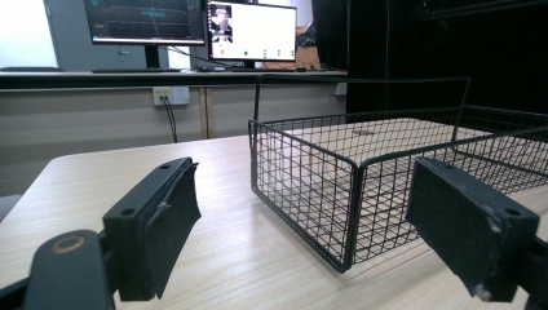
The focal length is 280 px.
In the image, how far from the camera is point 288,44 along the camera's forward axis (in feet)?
4.33

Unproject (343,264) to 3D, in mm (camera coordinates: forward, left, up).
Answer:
(199, -50, -78)

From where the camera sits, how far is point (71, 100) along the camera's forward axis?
96.3 cm

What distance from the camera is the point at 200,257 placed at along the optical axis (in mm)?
218

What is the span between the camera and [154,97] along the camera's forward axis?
106.8 cm

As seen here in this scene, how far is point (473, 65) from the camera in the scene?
47.56 inches

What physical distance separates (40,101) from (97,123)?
0.568 feet

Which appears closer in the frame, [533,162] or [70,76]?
[533,162]

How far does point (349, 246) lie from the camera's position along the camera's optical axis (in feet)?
0.63

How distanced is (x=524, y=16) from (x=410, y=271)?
136.9cm

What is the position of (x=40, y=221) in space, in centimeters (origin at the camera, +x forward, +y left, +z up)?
(26.3, 22.0, -6.4)

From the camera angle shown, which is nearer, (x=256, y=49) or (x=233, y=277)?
(x=233, y=277)

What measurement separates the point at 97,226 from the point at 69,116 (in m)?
0.92

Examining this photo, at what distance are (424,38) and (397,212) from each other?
51.73 inches

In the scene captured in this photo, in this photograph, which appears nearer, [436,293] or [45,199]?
[436,293]

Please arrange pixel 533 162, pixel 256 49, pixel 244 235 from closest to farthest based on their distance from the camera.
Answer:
pixel 244 235, pixel 533 162, pixel 256 49

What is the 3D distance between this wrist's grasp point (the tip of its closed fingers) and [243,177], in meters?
0.27

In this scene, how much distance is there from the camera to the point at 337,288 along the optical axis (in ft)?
0.62

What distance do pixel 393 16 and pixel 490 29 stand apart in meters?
0.39

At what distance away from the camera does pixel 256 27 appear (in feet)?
3.98

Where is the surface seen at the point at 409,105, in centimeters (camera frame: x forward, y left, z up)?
(134.1, -65.7, 23.7)

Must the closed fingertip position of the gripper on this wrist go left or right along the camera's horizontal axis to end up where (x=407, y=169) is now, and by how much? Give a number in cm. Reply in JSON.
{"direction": "right", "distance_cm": 19.6}

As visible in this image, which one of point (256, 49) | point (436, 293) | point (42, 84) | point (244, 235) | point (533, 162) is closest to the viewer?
point (436, 293)

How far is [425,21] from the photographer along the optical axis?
4.167 ft

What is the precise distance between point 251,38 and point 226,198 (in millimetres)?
1052

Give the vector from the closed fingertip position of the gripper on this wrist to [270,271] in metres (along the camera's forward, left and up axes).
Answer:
(0.093, 0.012, -0.080)

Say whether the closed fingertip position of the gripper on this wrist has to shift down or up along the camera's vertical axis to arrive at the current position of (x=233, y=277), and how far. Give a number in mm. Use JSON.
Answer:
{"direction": "down", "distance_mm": 81}
